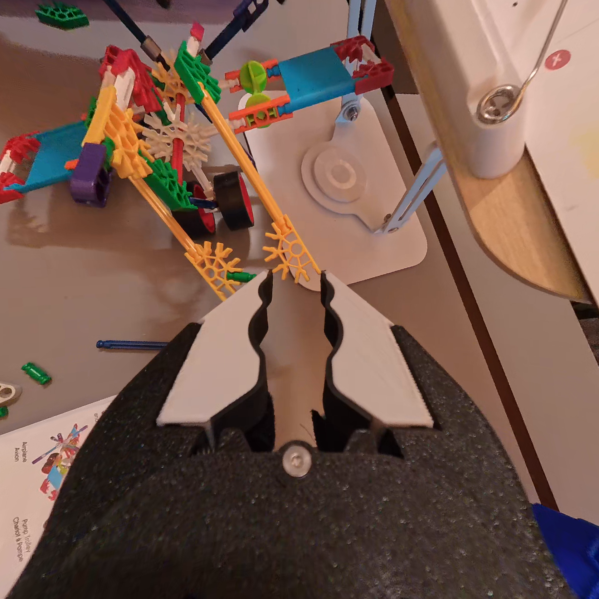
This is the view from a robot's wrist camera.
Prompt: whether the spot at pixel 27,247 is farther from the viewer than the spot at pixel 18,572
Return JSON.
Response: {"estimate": true}

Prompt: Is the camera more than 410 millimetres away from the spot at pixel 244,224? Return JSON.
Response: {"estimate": false}

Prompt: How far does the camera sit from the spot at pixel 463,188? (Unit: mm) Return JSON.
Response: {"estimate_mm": 103}

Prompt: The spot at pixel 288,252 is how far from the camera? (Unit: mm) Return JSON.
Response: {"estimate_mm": 141}

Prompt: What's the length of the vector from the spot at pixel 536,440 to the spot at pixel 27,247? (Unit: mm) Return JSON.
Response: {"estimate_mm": 509}

